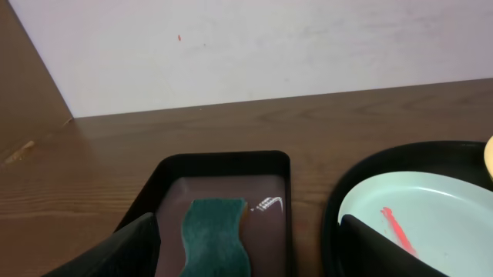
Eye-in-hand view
**how far r the fingers from the green sponge
Answer in cm. Round it. Return JSON.**
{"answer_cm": 17}

